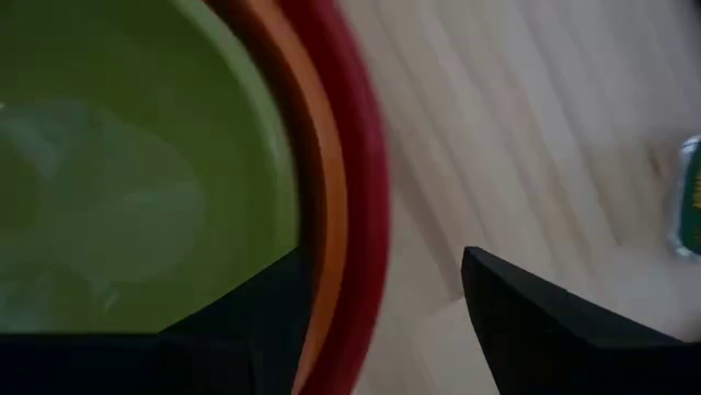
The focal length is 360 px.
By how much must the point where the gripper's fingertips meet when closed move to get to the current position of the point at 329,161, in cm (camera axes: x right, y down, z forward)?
(-1.9, -3.1, 0.6)

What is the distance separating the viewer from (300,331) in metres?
0.09

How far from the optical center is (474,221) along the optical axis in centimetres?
22.9

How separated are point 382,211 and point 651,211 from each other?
0.24 m

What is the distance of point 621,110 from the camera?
0.810ft

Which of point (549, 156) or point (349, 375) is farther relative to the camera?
point (549, 156)

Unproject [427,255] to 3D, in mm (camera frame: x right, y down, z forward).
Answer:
(46, 35, 224)

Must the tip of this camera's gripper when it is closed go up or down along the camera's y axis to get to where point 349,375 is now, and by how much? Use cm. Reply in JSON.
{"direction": "down", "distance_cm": 4.0}

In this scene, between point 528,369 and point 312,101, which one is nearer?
point 528,369

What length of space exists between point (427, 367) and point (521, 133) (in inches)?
6.43

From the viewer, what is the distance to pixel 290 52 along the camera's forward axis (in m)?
0.12

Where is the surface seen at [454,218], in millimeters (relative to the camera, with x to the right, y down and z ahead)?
(64, 13, 227)

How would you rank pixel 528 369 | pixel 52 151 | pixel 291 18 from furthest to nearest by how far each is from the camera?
pixel 52 151 → pixel 291 18 → pixel 528 369

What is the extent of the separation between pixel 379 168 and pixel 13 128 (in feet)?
0.56

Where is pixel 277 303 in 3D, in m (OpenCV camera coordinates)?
(-0.015, 0.021, 0.072)

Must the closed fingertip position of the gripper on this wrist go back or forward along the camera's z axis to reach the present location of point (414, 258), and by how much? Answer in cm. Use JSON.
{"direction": "forward", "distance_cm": 11.4}

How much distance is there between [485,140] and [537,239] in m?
0.07

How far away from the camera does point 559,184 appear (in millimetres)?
239

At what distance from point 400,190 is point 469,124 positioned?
0.206 ft

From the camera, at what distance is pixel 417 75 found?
0.733 feet

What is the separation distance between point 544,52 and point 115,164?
26.6 centimetres

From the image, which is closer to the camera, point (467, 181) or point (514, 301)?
point (514, 301)

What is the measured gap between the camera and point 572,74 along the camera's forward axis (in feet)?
0.79

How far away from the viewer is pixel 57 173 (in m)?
0.17

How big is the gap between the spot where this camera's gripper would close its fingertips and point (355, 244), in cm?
1.5

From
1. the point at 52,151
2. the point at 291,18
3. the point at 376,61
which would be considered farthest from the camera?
the point at 376,61

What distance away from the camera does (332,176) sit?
4.53 inches
